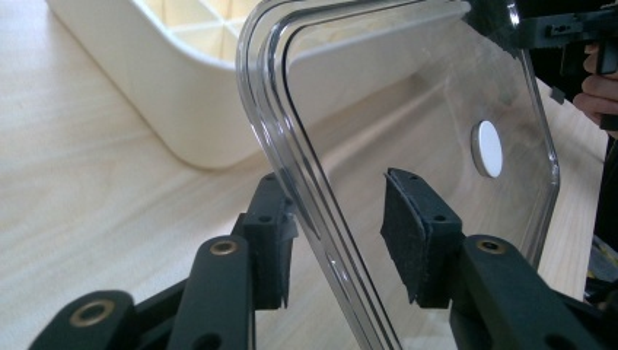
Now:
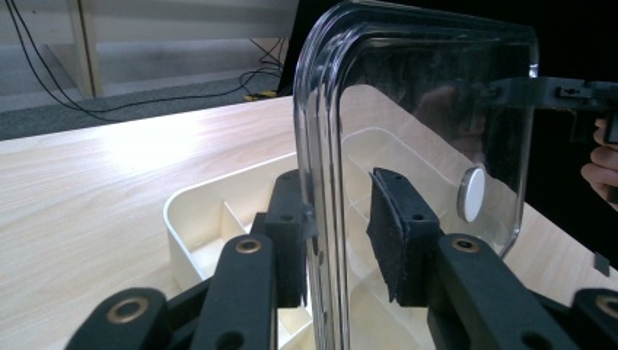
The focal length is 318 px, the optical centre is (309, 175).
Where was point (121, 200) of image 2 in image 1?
out of view
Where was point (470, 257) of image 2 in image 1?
on the gripper
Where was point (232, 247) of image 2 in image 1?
on the gripper
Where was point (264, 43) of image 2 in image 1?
out of view
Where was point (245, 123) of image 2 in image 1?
out of view
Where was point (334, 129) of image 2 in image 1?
moved
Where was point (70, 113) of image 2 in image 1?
out of view
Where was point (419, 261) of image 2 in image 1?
on the gripper
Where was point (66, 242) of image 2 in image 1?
out of view
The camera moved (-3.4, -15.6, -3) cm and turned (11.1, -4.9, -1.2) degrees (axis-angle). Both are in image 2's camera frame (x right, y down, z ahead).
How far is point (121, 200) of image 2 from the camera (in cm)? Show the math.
In image 1: out of view, so can't triangulate
Depth ≈ 30.7 cm
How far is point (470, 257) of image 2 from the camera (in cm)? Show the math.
In image 1: it moves with the camera, so can't triangulate
Depth ≈ 6.3 cm
